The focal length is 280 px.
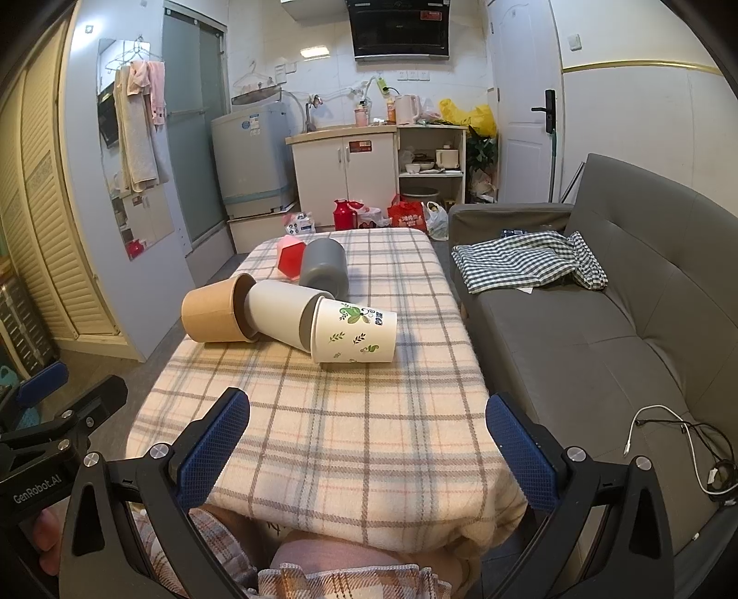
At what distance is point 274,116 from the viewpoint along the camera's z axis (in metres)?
1.524

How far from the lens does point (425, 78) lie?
1615mm

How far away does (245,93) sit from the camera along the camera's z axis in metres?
1.636

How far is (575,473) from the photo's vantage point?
52mm

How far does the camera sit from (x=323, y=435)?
0.231 m

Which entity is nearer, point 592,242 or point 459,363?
point 459,363

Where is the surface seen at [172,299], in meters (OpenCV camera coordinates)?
(-1.064, -0.055, 1.276)

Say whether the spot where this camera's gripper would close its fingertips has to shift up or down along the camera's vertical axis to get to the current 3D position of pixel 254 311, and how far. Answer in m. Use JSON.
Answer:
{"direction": "up", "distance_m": 0.034}

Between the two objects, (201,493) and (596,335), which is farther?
(596,335)

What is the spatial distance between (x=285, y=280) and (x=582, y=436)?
1.973ft

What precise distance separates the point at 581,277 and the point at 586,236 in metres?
0.212

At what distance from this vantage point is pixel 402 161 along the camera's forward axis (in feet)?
6.023

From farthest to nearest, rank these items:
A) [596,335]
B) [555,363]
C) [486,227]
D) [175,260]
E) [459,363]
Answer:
1. [175,260]
2. [486,227]
3. [596,335]
4. [555,363]
5. [459,363]

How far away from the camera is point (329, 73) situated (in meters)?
1.622

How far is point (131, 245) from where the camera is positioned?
952 mm

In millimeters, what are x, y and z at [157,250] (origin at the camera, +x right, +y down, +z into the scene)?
(-1086, -301, 1145)

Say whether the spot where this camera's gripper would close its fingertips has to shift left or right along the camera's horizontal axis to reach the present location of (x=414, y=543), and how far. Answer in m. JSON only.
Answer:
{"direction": "right", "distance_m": 0.032}

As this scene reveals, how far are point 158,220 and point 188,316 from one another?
129.4 cm

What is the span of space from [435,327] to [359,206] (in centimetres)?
141.0

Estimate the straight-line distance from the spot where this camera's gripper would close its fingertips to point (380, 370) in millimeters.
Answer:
165

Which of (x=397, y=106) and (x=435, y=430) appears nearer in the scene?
(x=435, y=430)

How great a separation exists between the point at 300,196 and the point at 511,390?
1818 mm

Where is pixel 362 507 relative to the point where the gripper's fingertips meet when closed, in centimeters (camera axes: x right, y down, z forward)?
(-0.6, 11.0, 4.4)

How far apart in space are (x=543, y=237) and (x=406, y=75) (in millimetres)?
1739

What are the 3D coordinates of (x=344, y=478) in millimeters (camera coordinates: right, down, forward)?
(-20, 133, 195)

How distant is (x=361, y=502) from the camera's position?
0.177m

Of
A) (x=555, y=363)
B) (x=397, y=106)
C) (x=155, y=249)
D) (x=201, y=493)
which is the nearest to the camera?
(x=201, y=493)
